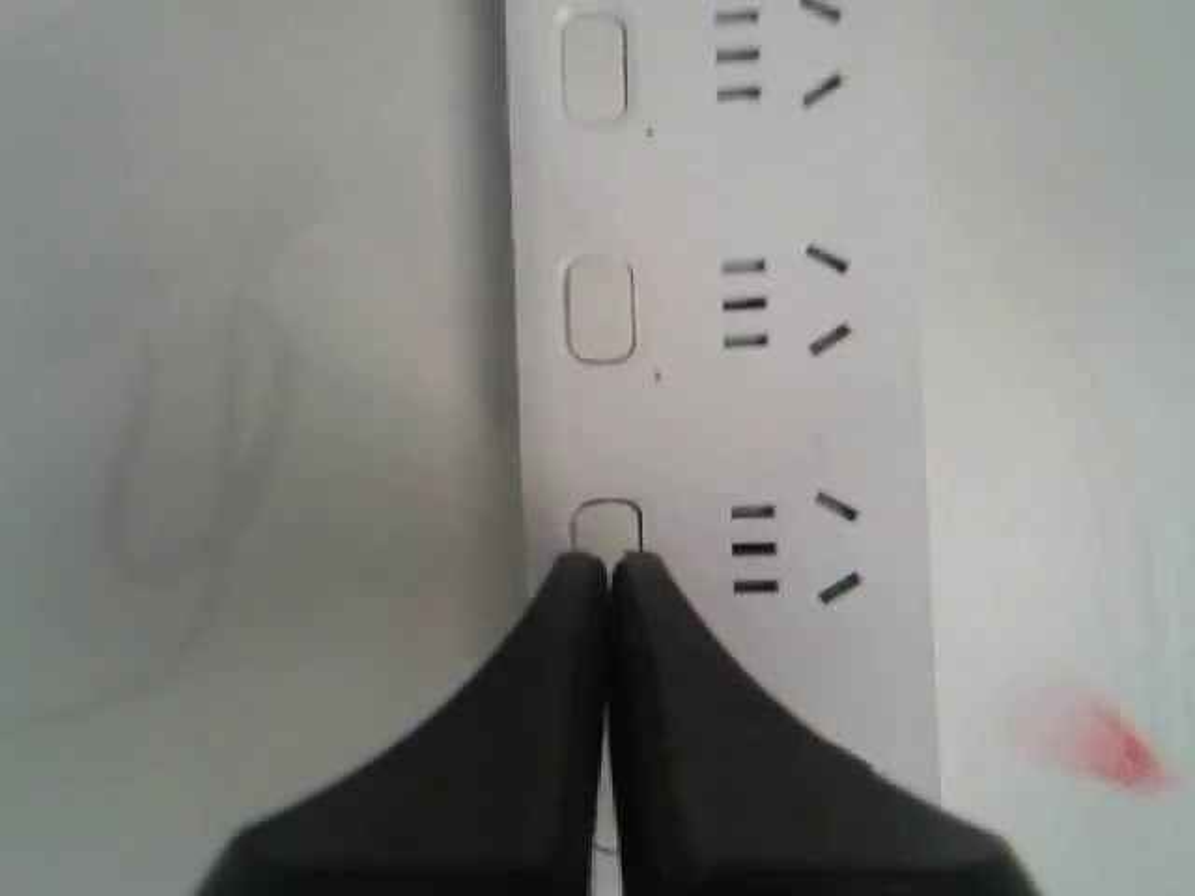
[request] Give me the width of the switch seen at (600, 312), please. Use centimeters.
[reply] 1.2 centimeters
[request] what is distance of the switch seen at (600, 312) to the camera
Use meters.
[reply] 0.157 meters
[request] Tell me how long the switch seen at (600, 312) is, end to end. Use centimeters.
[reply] 1.8 centimeters
